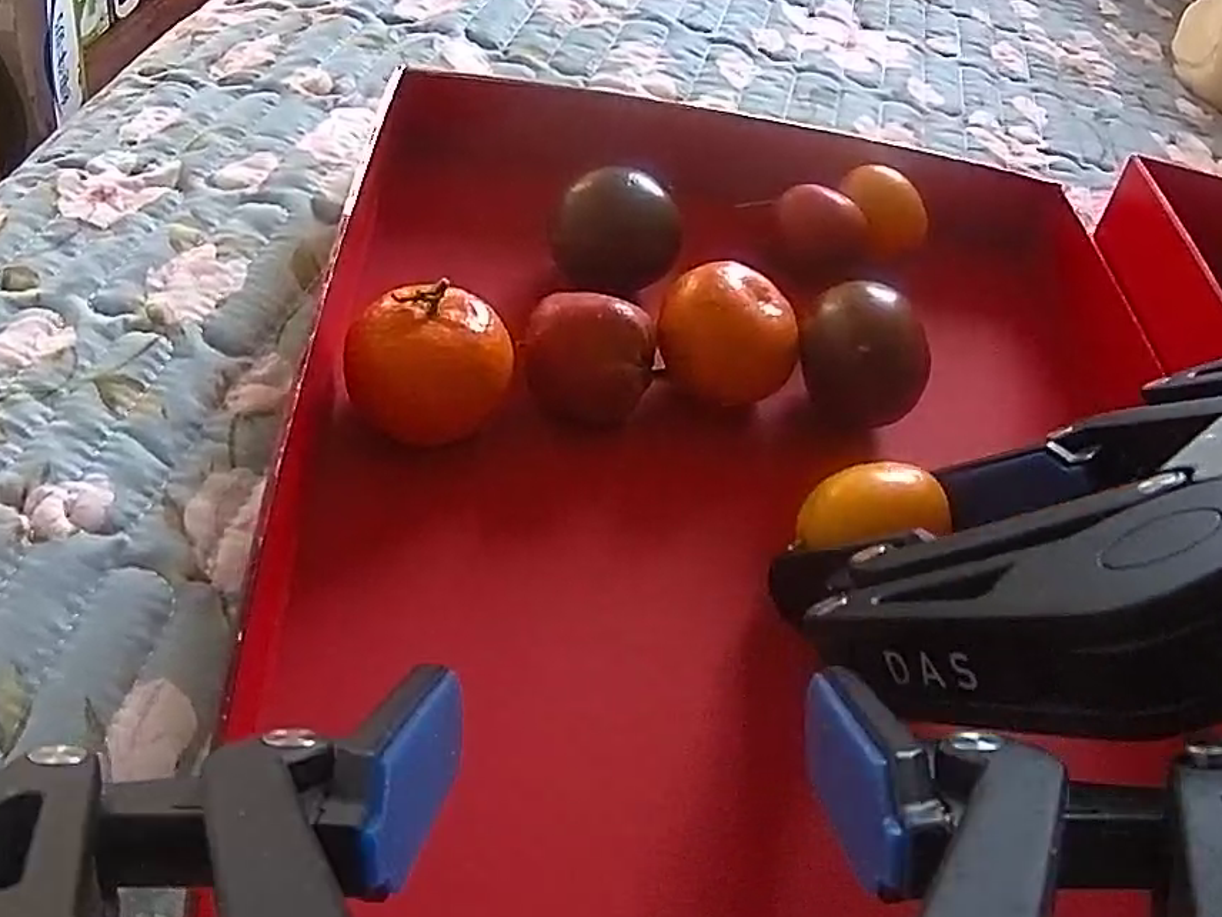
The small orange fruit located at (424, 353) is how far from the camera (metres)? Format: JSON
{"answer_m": 0.247}
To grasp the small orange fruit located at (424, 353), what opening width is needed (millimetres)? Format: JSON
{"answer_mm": 40}
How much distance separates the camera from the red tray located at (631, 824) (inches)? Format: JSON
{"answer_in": 8.1}
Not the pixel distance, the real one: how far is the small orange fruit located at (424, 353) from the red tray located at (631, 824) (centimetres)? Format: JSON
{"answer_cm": 11.6}
